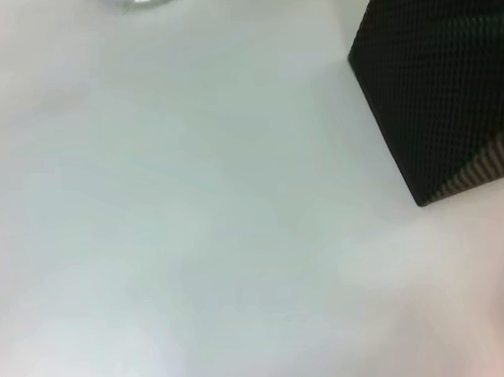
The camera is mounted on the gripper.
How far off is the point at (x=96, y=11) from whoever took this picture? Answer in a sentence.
The point at (x=96, y=11) sits about 27.7 cm away.

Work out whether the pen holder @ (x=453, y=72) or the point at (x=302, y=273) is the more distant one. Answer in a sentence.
The point at (x=302, y=273) sits farther back.

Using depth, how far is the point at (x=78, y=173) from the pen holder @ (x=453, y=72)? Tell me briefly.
14.1 cm or so.

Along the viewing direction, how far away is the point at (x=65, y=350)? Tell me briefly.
Approximately 22.8 cm.

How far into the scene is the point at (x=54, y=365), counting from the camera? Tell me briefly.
22.6 cm or so.

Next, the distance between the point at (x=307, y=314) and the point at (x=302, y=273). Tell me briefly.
Approximately 1.5 cm.

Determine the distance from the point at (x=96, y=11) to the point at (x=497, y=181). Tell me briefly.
Looks like 17.8 cm.

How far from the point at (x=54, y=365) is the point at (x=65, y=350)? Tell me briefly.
Roughly 0.7 cm in a straight line.

